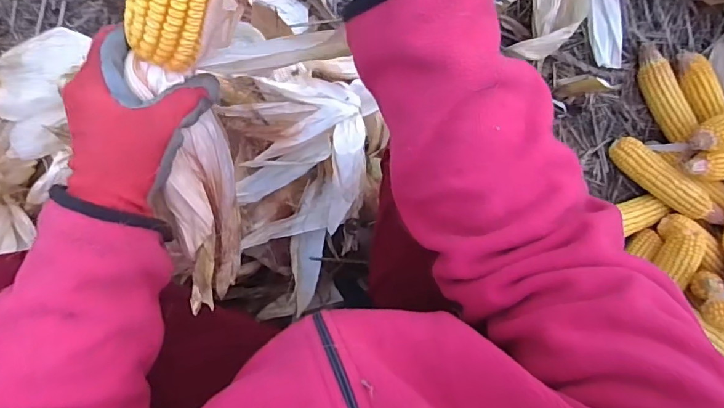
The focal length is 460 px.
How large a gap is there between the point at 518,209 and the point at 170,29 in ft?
0.815

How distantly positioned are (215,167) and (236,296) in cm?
35.4

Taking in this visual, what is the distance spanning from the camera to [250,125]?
62.3cm

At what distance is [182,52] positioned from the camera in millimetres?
299

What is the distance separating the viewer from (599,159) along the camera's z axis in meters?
0.803

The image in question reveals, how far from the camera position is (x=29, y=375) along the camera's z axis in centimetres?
30.6

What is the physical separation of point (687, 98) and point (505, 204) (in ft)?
2.192

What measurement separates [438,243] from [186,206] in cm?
19.9

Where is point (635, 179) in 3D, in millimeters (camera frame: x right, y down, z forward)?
(470, -43, 783)

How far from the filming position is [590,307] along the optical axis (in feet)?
0.884

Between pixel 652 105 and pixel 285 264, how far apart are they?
2.228ft

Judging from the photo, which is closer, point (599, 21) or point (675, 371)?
point (675, 371)

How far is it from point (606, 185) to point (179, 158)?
72.9 cm

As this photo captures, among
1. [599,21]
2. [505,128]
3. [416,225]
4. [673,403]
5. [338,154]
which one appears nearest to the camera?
[673,403]

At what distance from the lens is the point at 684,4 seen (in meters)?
0.753

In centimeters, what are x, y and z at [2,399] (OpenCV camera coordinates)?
(-23.0, 12.5, 30.5)

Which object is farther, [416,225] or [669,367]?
[416,225]

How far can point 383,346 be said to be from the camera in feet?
0.989

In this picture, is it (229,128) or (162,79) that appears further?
(229,128)

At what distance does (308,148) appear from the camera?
62.8 cm

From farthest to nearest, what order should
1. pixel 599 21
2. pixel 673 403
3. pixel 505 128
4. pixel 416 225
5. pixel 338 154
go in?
1. pixel 599 21
2. pixel 338 154
3. pixel 416 225
4. pixel 505 128
5. pixel 673 403

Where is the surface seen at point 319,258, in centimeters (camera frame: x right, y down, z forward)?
(-5.7, 7.4, 63.4)

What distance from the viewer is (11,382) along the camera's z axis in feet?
1.005
